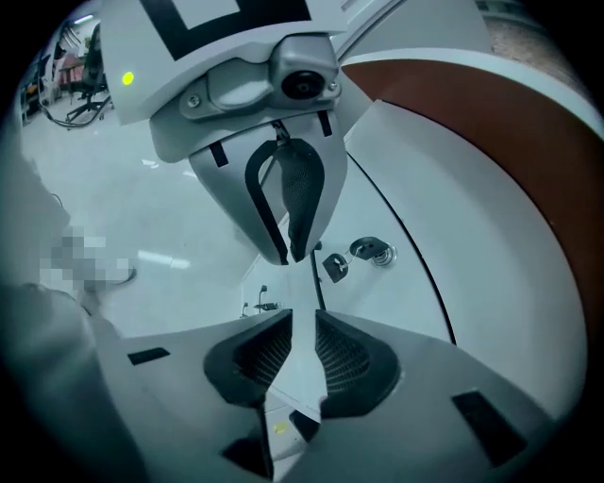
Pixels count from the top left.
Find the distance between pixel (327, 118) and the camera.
roughly 9.2 cm

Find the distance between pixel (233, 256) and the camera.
roughly 67.0 cm

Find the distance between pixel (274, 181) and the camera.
roughly 50.6 cm

